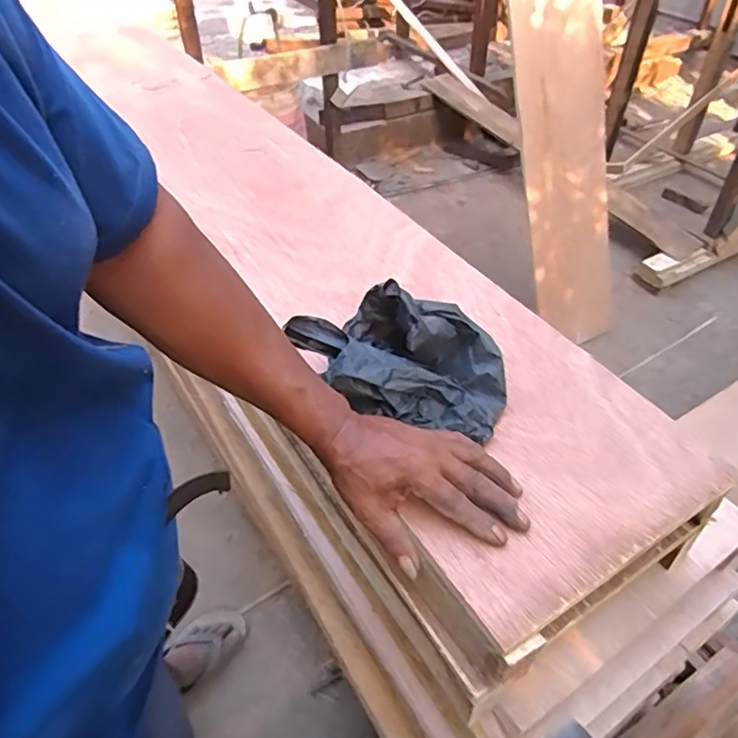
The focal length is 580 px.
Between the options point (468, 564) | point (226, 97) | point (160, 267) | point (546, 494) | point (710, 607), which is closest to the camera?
point (160, 267)

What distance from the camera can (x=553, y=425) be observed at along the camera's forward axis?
1.843 ft

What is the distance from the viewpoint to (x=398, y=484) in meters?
0.47

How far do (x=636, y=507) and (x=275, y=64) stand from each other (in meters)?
2.07

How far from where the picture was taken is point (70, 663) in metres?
0.28

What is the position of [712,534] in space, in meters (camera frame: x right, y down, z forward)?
(0.382, 0.183, 0.624)

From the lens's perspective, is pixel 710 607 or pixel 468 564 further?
pixel 710 607

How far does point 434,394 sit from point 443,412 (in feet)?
0.07

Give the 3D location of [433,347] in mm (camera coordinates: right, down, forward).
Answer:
(65, -21, 570)

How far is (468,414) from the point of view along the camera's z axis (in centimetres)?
53.4

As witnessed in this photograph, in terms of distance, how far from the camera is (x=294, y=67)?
219.5cm

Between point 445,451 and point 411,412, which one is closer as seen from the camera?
point 445,451

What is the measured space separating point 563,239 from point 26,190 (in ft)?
5.46

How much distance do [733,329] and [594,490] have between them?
1756 mm

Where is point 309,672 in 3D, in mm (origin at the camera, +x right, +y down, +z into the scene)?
(-121, 631, 1218)

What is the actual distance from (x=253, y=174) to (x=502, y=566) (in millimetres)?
761

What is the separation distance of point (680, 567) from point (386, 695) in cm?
38.1

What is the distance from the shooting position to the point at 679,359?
183.5cm

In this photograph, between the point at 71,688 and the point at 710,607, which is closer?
the point at 71,688

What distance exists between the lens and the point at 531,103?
1.55 meters

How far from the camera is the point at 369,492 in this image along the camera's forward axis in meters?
0.47

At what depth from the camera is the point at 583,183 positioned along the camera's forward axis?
5.423ft

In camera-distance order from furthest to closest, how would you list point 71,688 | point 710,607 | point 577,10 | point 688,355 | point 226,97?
point 688,355
point 577,10
point 226,97
point 710,607
point 71,688
